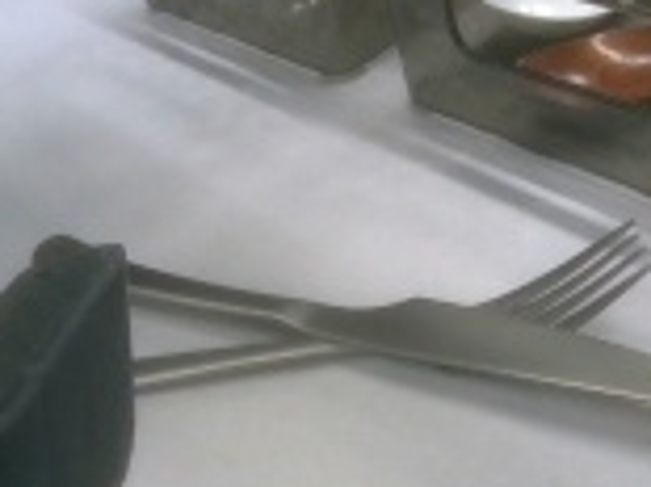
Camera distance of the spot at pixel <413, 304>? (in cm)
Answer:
The camera is 24.3 centimeters from the spot at pixel <413, 304>.
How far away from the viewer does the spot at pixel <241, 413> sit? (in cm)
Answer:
The spot at pixel <241, 413> sits about 24.3 centimeters away.
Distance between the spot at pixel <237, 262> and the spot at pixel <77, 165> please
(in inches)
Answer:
That's roughly 4.0 inches.
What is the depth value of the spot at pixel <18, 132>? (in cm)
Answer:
38.4 centimeters, roughly.
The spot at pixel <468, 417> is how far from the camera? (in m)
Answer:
0.225 meters or so.
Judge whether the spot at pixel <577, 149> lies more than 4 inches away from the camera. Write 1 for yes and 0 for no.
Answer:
1
